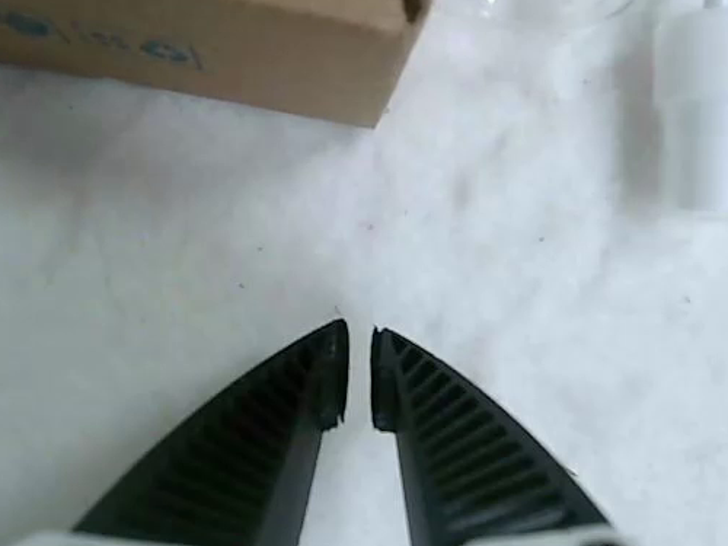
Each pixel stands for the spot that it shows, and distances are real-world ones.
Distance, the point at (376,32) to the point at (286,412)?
They're about 2.4 inches apart.
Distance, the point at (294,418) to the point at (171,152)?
They're about 2.7 inches apart.
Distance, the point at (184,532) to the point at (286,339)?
They're about 2.4 inches apart.
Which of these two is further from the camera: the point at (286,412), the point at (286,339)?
The point at (286,339) is farther.
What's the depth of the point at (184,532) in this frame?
Close to 3.3 inches.
